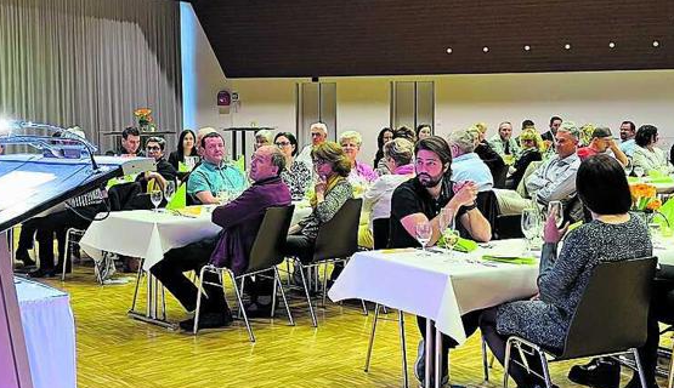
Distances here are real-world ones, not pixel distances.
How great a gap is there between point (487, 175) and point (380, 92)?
9928 mm

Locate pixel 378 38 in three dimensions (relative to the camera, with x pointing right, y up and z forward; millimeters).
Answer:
(672, 2535, 16635)

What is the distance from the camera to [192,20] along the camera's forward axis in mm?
18383

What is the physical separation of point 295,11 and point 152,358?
11.3 meters

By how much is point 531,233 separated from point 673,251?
28.1 inches

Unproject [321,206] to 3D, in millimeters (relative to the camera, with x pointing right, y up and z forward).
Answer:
(-104, -84, 6854)

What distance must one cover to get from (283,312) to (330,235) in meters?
0.79

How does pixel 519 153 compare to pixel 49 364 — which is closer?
pixel 49 364

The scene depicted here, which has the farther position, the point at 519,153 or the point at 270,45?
the point at 270,45

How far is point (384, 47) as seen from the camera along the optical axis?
16.8 metres

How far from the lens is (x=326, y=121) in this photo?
18.4 meters

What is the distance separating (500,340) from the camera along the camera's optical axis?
4701 mm

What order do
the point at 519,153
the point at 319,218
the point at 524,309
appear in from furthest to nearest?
the point at 519,153
the point at 319,218
the point at 524,309

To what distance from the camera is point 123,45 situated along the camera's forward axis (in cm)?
1686

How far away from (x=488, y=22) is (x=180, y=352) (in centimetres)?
1056

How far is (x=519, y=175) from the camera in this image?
37.9ft

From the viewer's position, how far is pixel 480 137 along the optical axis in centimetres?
1092

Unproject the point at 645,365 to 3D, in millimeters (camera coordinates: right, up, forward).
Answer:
(1441, -802, 4816)

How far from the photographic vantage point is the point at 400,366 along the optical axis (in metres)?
5.79

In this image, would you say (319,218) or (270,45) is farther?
(270,45)

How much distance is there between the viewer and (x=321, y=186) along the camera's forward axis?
6.95 meters

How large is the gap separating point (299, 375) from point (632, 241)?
2.21 meters

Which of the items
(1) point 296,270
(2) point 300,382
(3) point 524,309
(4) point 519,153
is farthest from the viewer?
(4) point 519,153
